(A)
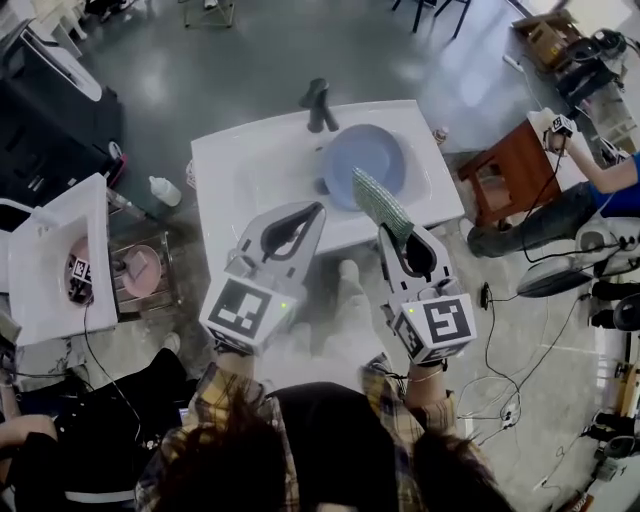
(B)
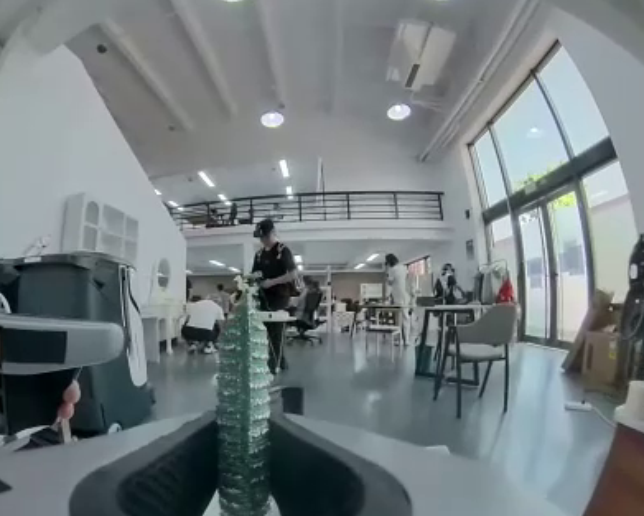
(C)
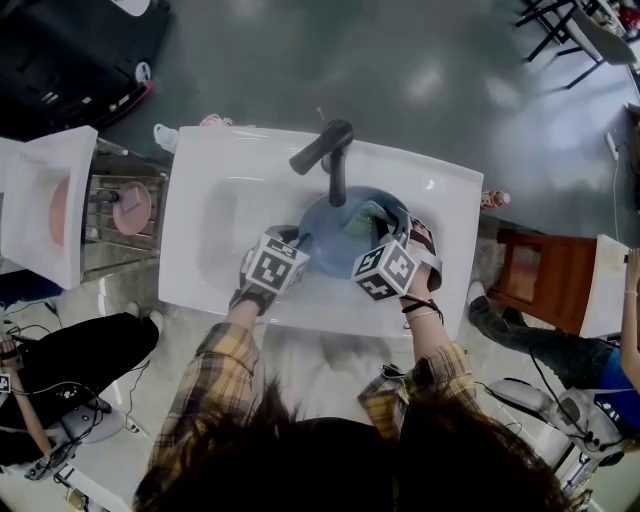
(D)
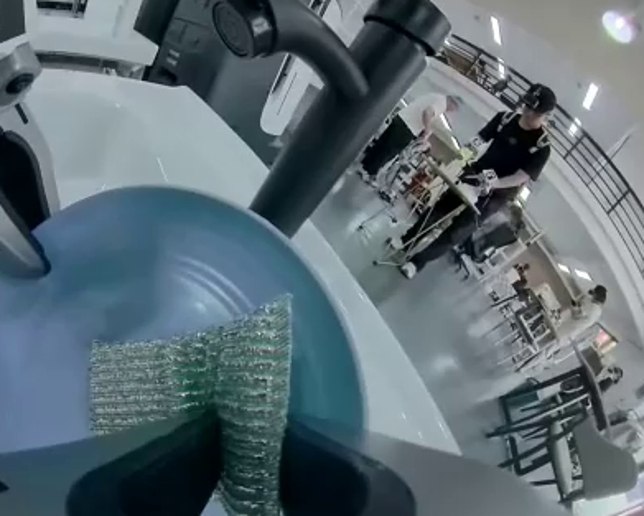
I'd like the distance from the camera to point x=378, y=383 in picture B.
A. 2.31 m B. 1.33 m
A.
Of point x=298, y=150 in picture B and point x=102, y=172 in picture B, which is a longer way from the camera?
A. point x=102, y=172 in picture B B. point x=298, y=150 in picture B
B.
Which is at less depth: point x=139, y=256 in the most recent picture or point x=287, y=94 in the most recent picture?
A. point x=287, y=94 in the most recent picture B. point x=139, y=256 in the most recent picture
B.
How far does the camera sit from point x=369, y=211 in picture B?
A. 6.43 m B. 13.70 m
A.
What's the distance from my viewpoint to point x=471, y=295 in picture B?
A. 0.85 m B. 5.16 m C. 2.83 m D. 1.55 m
B.
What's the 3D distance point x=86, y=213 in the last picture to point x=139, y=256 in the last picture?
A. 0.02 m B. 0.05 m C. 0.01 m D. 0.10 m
B.
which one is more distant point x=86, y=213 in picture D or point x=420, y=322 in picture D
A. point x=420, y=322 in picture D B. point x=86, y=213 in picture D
A.
